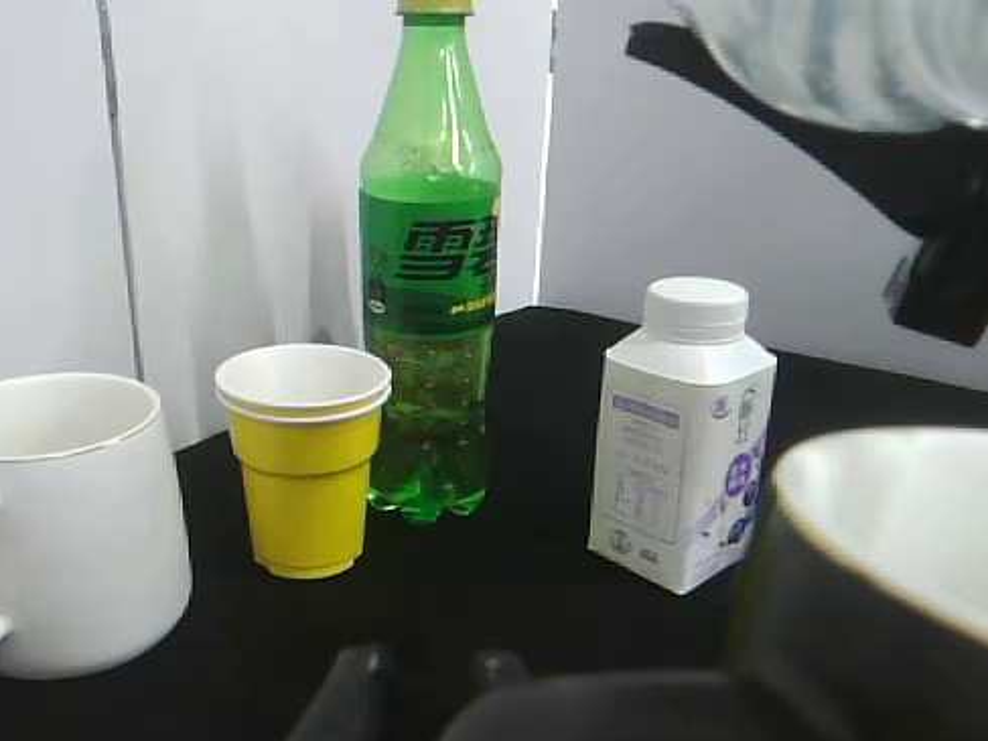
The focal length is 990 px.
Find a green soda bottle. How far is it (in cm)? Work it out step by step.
Pixel: (431, 285)
Edges: (362, 261), (496, 261)
Apparent span = 496 - 362 = 134 px
Physical span: about 5.9 cm
Depth = focal length * physical span / apparent span = 990 * 5.9 / 134 = 43.6 cm
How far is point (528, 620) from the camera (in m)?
0.396
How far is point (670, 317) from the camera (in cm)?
38.9
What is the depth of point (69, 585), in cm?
34.4
